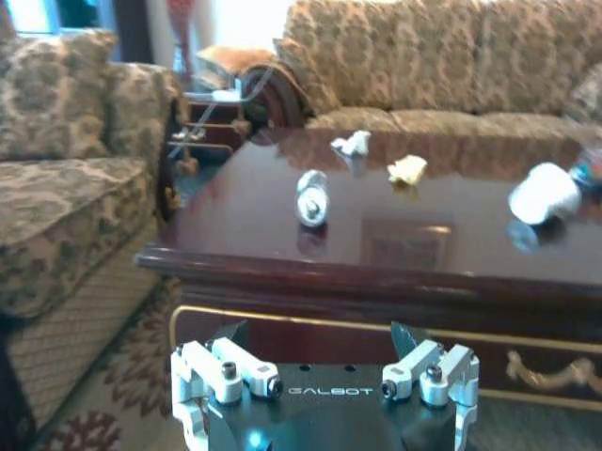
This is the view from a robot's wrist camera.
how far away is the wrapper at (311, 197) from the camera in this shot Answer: Approximately 52.4 centimeters.
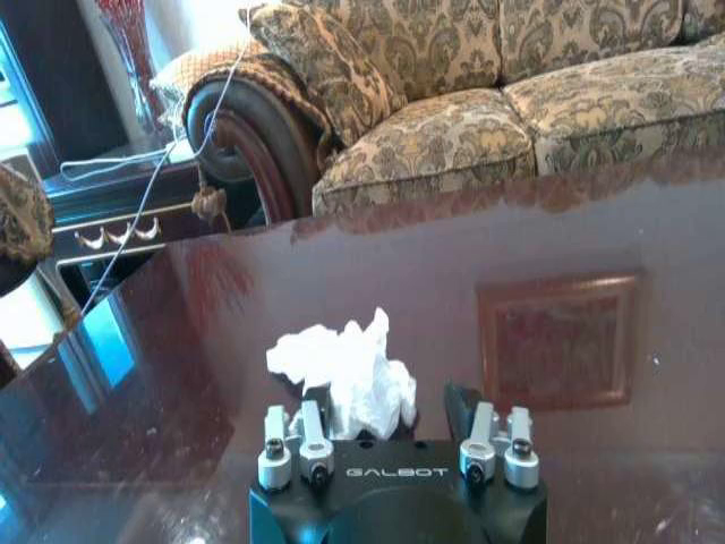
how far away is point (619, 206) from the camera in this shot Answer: Approximately 36.3 centimeters.
